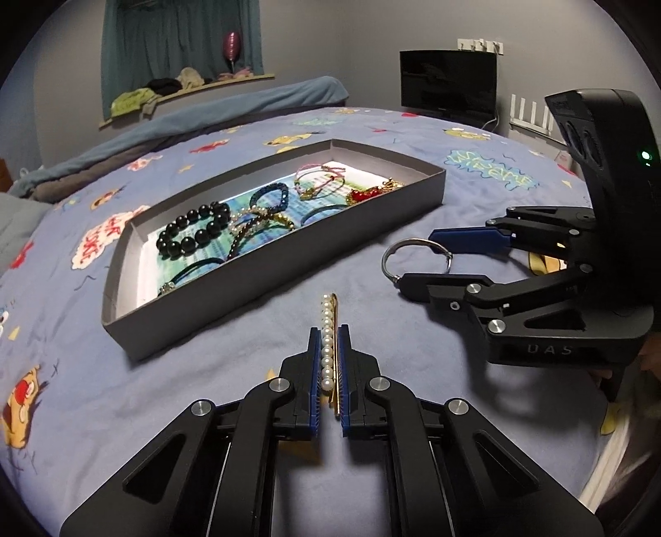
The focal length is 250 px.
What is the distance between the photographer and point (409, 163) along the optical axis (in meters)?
0.24

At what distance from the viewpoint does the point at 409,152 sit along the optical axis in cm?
38.3

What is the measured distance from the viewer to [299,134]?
570 millimetres

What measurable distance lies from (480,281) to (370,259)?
7.8 centimetres

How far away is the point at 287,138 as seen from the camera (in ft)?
1.78

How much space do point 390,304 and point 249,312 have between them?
0.08m

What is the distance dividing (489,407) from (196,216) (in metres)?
0.31

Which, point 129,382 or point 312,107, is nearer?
point 129,382

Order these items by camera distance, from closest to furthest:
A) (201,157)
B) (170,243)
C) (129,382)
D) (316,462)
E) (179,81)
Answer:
(316,462)
(129,382)
(170,243)
(201,157)
(179,81)

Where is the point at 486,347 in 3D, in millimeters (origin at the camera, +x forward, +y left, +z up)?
(86, -63, -30)

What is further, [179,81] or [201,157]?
[179,81]

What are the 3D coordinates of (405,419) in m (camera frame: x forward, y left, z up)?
(0.061, -0.021, -0.041)

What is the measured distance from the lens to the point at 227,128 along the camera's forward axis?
943 mm

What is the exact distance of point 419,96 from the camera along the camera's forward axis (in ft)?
4.37

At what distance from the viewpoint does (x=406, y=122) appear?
0.66 meters

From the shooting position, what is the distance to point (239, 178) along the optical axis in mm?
285

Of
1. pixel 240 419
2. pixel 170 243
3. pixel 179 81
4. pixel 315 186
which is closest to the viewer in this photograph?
pixel 240 419

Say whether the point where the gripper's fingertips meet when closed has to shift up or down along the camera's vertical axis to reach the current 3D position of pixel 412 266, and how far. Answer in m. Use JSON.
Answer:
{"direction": "up", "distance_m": 0.039}

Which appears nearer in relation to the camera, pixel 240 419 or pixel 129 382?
pixel 240 419

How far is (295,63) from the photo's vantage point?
5.894ft

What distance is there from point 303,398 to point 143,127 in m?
1.25

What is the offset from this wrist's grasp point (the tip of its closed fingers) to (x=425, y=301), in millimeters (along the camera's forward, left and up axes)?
(8, -55, 18)

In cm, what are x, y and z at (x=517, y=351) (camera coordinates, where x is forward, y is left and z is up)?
(7.7, -7.4, -3.1)

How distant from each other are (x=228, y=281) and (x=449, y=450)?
13.1 cm

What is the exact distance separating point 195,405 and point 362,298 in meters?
0.11

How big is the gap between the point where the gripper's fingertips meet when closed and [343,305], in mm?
23

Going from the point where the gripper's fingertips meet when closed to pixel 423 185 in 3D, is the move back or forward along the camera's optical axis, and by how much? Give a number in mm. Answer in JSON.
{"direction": "forward", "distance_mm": 61}
